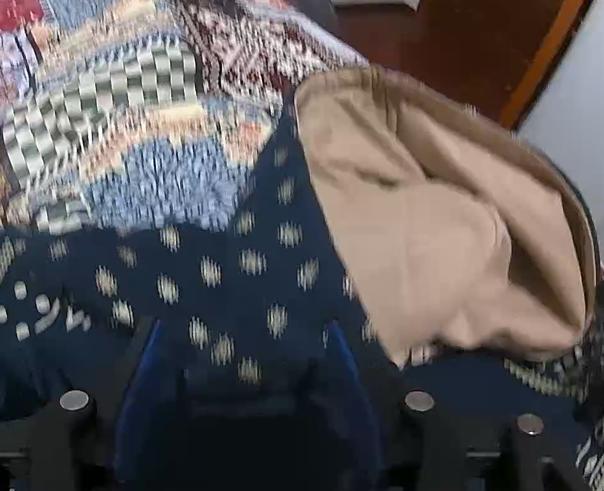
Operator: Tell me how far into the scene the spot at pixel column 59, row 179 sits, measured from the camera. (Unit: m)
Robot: 0.258 meters
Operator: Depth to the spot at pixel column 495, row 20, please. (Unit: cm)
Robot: 148.6 centimeters
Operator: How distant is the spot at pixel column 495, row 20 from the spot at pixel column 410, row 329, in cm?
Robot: 194.0 centimeters
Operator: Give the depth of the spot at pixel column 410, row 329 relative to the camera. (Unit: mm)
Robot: 188 millimeters
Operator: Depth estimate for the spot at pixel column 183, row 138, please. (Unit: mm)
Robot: 260 millimeters
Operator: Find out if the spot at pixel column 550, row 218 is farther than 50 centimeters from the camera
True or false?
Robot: False
